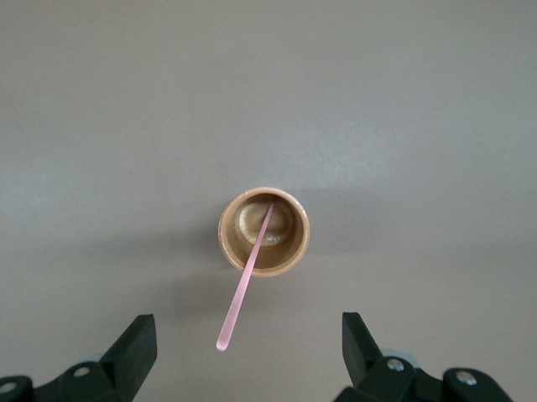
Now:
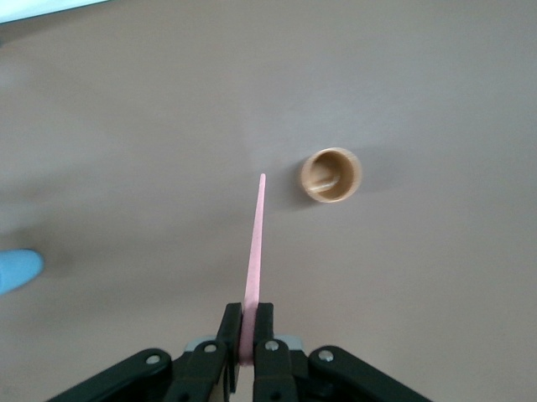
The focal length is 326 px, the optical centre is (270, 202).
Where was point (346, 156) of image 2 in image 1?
[293, 202]
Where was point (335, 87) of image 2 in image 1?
[297, 98]
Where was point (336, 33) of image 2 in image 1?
[307, 23]
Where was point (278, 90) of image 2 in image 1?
[215, 92]
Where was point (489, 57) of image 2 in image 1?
[520, 81]
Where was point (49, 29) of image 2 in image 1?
out of view
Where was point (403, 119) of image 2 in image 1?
[391, 154]
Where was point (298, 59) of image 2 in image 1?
[248, 53]
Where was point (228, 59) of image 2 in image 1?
[148, 41]
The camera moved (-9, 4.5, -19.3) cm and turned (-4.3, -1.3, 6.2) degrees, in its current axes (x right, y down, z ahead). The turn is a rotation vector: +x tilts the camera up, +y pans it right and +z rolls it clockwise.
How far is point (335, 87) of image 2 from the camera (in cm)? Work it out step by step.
In image 1: (297, 98)
Lens distortion: small
With the camera's turn undone = (297, 98) rotated by (4.3, 1.3, -6.2) degrees = (292, 67)
Shift in x = 292 - 335 = -43 px
Pixels from centre = 292 - 270 = 22 px
Depth = (focal length * move right - pixels from centre * move ahead) / shift = (326 * (-9) - 22 * (-19.3)) / (-43) = (-2934 - (-424.6)) / (-43) = -2509.4 / (-43) = 58.4 cm
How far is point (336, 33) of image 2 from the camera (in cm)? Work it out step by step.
In image 1: (307, 23)
Lens distortion: small
With the camera's turn undone = (307, 23) rotated by (4.3, 1.3, -6.2) degrees = (295, -14)
Shift in y = -14 - 33 = -47 px
Pixels from centre = -14 - 202 = -216 px
Depth = (focal length * move down - pixels from centre * move ahead) / shift = (326 * 4.5 - (-216) * (-19.3)) / (-47) = (1467 - 4168.8) / (-47) = -2701.8 / (-47) = 57.5 cm
